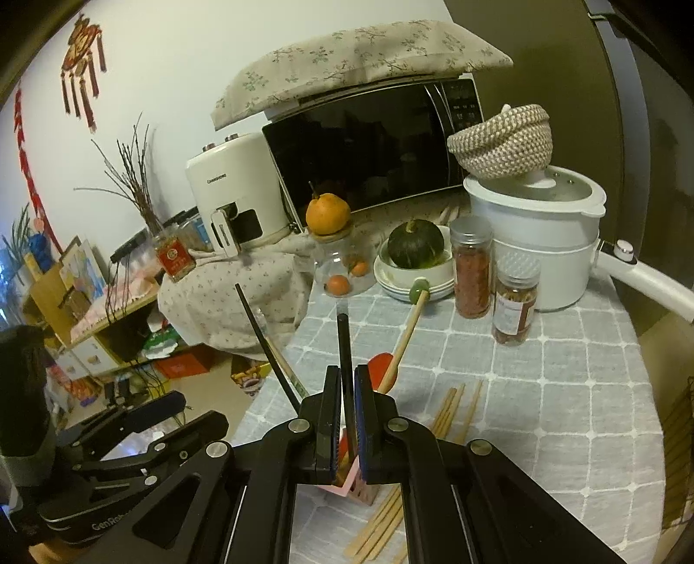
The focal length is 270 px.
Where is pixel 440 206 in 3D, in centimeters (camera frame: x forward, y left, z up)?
(56.9, -21.5, 22.9)

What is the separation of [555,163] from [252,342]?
91.5 centimetres

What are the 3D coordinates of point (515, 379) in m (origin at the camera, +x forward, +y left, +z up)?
(0.278, -0.207, -0.094)

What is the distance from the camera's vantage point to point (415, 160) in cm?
46.8

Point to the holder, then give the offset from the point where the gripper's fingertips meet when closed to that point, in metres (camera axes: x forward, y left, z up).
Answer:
[350,480], offset (0.039, 0.000, -0.094)

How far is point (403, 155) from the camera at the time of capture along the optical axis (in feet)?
1.516

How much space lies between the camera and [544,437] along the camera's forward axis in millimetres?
208

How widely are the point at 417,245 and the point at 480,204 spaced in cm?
12.5

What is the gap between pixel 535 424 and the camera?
0.739ft

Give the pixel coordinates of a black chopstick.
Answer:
[345,347]

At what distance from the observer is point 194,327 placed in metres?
0.672

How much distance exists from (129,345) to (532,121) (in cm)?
135.2

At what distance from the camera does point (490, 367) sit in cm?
30.6

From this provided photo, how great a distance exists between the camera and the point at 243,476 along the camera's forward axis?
56mm

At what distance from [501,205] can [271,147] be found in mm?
415

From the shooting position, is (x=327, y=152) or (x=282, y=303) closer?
(x=327, y=152)

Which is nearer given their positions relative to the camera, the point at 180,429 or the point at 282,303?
the point at 180,429

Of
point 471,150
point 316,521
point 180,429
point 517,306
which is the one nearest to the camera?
point 180,429

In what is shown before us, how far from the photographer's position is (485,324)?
1.190 feet
